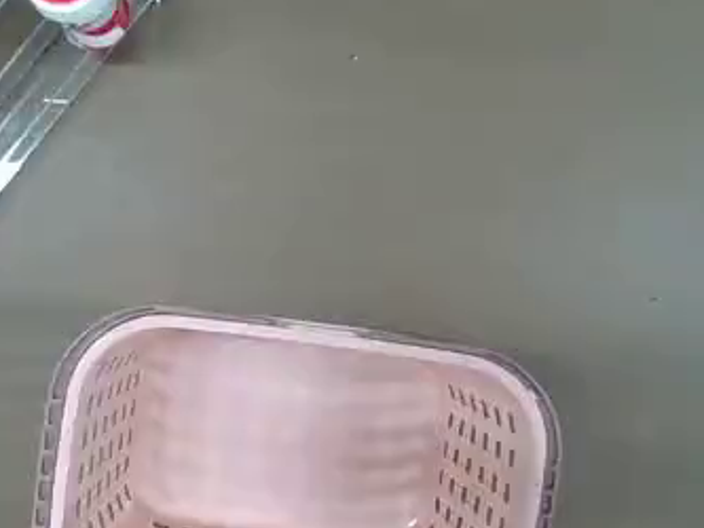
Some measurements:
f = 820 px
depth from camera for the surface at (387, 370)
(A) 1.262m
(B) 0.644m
B

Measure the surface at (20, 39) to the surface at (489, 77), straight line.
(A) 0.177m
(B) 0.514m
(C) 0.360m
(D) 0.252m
C

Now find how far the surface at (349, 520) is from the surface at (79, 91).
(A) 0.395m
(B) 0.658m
A

